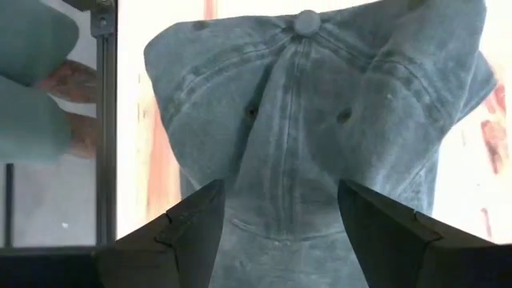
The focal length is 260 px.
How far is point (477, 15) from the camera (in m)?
0.119
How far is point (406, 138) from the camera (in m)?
0.116
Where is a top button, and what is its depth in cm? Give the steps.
Pixel: (308, 22)
Edge pixels: (296, 18), (319, 28)
Span in the image = sqrt((319 - 296)^2 + (28 - 18)^2) = 25 px
True span: about 1.5 cm
Distance = focal length * true span / span in the image = 260 * 1.5 / 25 = 15.6 cm
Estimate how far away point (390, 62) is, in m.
0.119
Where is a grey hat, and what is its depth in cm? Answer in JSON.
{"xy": [310, 98], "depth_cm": 14.5}
